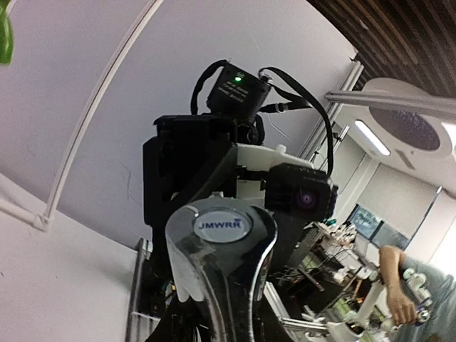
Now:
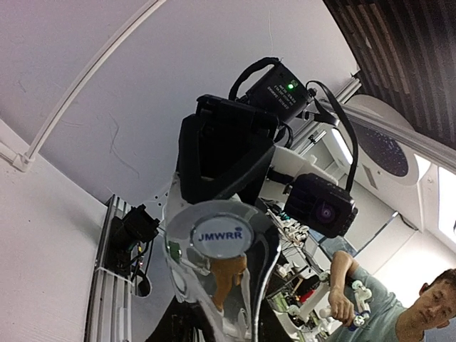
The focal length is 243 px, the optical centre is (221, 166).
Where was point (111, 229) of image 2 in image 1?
[142, 272]
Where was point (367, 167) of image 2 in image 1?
[399, 150]
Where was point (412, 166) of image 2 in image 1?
[442, 136]
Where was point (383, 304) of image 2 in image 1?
[442, 290]
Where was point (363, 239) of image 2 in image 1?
[413, 224]
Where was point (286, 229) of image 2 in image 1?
[332, 234]
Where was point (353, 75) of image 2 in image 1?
[352, 60]
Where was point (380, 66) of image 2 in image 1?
[383, 44]
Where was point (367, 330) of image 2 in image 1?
[432, 321]
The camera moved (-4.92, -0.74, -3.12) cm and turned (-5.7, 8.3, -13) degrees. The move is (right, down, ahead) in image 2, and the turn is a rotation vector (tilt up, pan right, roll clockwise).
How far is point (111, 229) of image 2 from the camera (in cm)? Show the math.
Match in image 1: (142, 272)
Lens distortion: too large to triangulate
Estimated depth: about 61.0 cm
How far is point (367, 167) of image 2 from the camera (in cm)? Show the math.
Match in image 1: (399, 150)
Lens distortion: too large to triangulate
Estimated depth: about 387.1 cm
